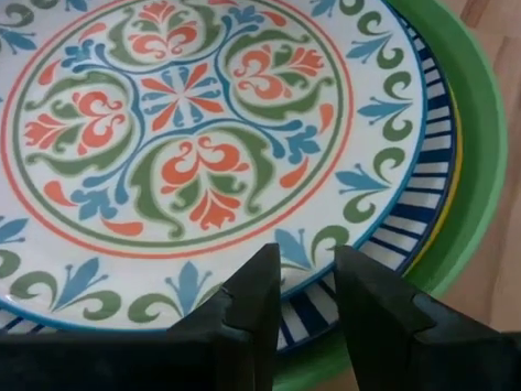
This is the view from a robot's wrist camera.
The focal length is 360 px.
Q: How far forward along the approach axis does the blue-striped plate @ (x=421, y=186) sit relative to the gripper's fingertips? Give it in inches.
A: approximately 1.0 in
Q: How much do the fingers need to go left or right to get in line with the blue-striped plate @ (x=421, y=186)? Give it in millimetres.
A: 42 mm right
